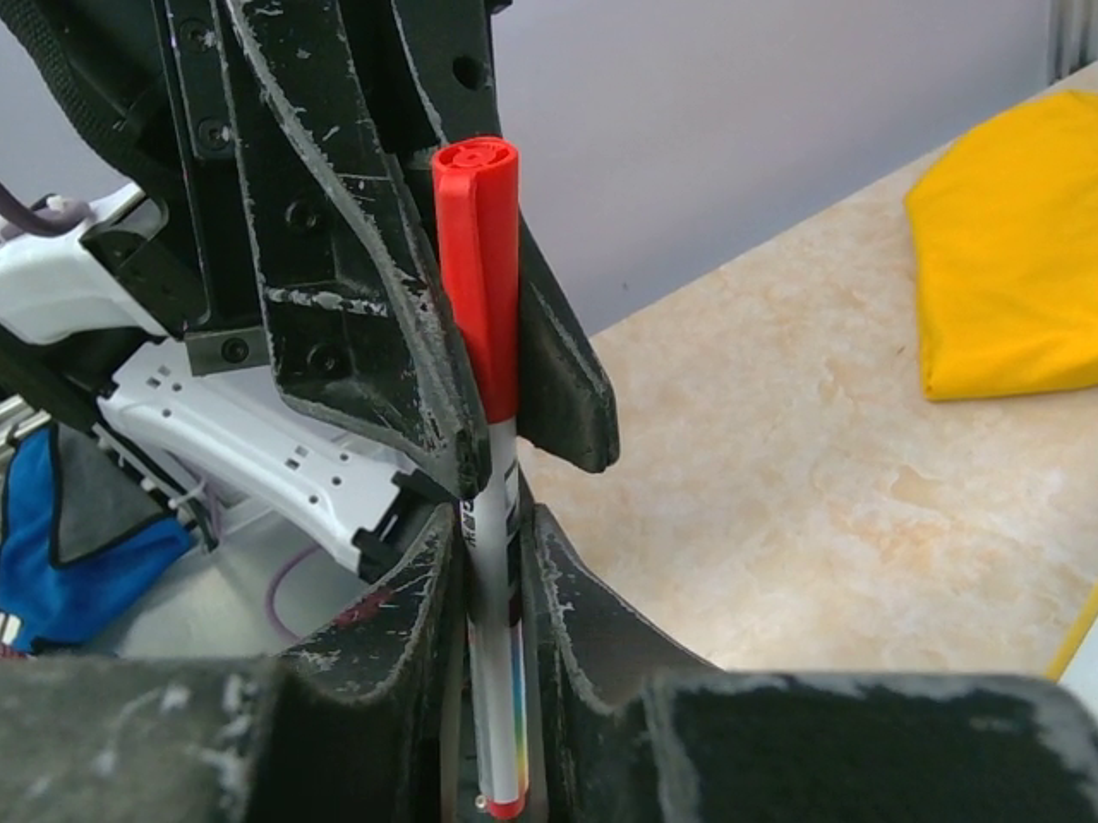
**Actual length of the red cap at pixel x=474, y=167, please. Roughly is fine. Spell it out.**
Four centimetres

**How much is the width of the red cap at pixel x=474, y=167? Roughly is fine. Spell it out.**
One centimetre

